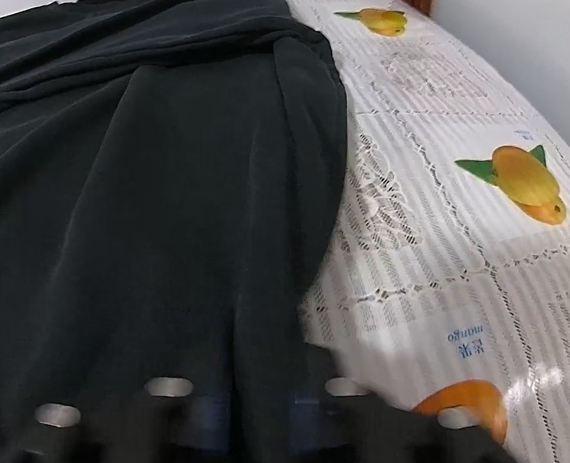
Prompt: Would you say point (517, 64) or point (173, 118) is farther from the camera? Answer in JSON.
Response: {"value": "point (517, 64)"}

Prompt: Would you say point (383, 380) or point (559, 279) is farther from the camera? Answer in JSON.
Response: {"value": "point (559, 279)"}

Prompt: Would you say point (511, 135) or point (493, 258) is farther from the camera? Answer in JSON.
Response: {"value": "point (511, 135)"}

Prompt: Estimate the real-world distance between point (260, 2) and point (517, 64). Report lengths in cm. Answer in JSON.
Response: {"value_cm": 31.8}

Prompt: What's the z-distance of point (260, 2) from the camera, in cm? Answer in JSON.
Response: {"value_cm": 30.3}

